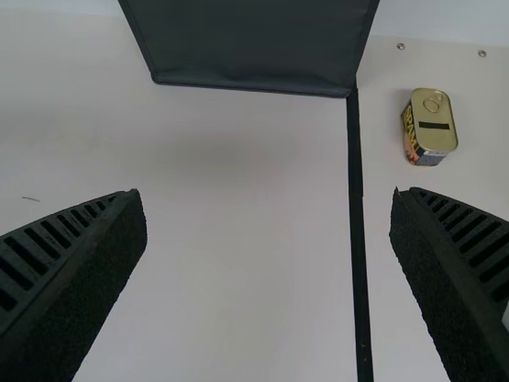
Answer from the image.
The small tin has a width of 6 centimeters.
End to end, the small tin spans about 11 centimeters.
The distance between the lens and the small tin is 46 centimeters.
